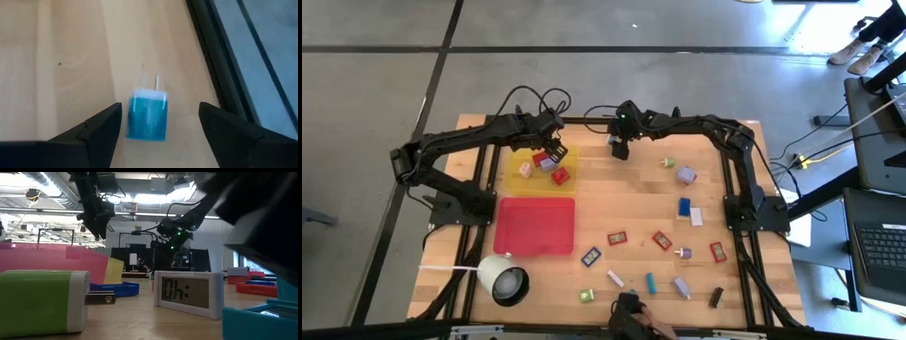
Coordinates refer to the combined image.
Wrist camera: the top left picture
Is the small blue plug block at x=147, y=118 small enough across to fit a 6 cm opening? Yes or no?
Yes.
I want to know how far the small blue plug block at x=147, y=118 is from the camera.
Roughly 0.10 m from the viewpoint.
